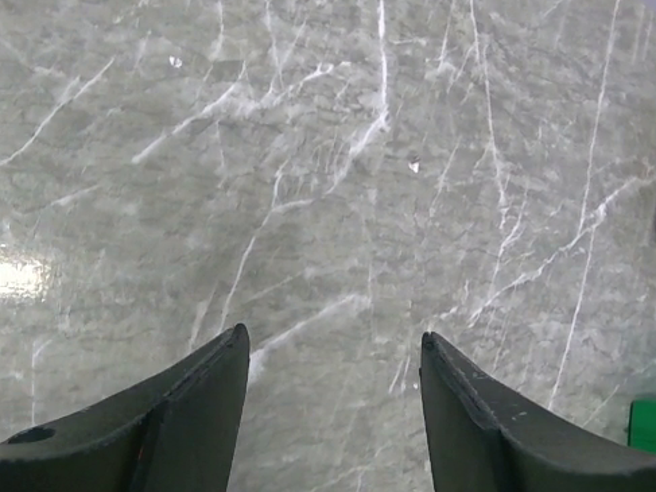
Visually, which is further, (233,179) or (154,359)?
(233,179)

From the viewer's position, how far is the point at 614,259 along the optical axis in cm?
50.4

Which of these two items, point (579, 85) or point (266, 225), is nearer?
point (266, 225)

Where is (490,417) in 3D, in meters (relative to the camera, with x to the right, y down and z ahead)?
(0.026, 0.028, 0.083)

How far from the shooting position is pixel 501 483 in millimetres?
67

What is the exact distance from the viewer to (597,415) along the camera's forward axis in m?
0.457

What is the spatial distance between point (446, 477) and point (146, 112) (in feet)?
0.859

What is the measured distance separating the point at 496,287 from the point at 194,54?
0.275 m

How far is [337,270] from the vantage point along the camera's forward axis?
0.346 metres

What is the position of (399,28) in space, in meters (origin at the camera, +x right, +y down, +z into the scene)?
(0.054, -0.164, 0.406)

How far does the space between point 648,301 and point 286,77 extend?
43.1cm

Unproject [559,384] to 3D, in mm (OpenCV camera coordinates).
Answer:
(200, 119, 437)

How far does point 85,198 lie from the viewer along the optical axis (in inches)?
10.97

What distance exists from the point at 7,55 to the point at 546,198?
40.4 centimetres

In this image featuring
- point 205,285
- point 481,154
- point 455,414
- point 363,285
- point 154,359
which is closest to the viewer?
point 455,414

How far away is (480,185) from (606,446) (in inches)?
14.71

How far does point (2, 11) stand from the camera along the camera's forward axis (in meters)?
0.275

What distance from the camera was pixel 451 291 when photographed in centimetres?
39.2

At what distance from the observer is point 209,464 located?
112 mm

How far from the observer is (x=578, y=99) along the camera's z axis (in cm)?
51.1

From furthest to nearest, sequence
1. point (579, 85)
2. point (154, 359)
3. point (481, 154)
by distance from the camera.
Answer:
1. point (579, 85)
2. point (481, 154)
3. point (154, 359)

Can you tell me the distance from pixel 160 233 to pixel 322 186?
0.359 feet

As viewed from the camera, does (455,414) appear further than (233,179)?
No
